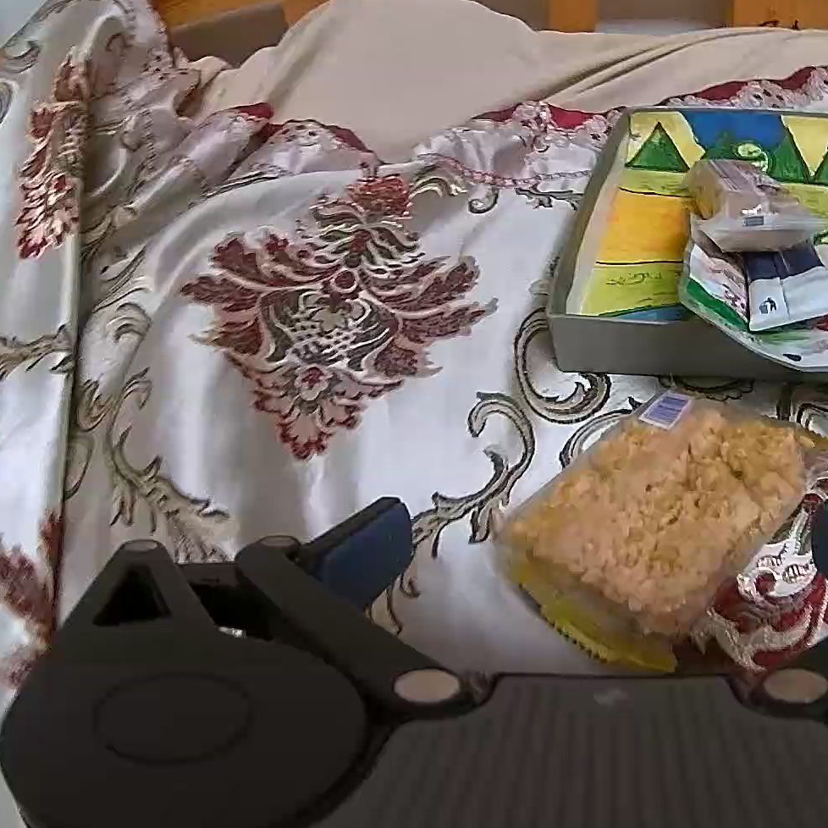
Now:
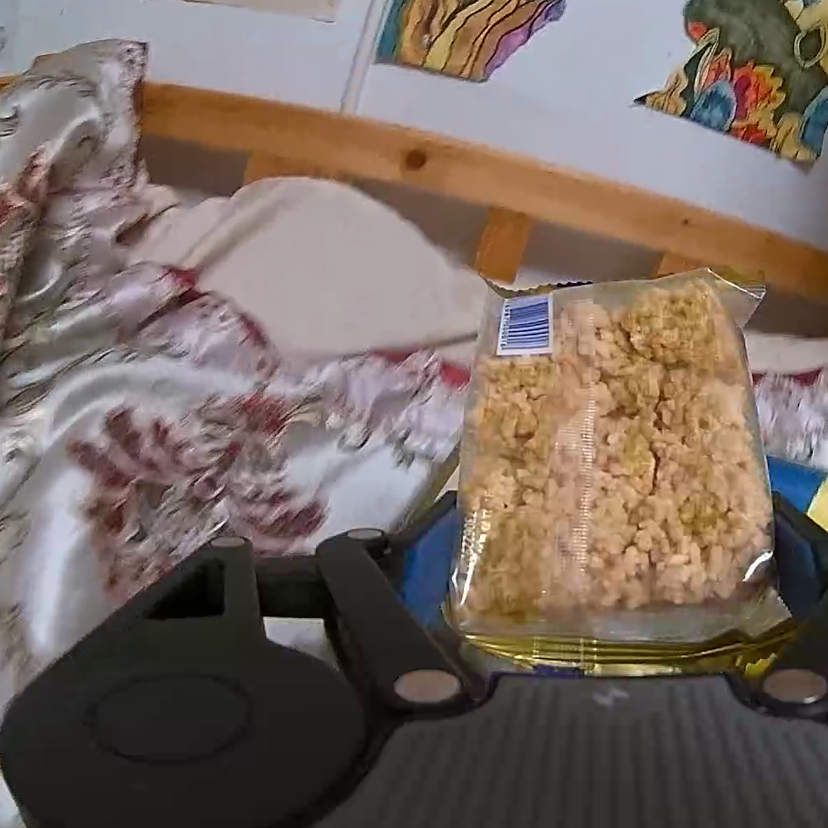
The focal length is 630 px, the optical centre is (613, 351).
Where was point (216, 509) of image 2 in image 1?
[357, 301]
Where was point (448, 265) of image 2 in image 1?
[526, 25]
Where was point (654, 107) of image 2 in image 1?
out of view
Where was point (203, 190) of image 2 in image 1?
[248, 48]
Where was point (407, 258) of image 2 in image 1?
[482, 29]
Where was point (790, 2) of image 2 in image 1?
out of view
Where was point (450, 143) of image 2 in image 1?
out of view
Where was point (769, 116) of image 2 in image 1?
out of view
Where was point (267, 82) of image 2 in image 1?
out of view
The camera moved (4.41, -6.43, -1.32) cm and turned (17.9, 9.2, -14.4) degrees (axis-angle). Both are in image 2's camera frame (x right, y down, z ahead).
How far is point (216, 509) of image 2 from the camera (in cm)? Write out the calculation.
In image 1: (357, 301)
Lens distortion: too large to triangulate
Estimated depth ≈ 30.8 cm
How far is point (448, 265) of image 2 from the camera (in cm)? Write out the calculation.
In image 1: (526, 25)
Lens distortion: too large to triangulate
Estimated depth ≈ 56.3 cm
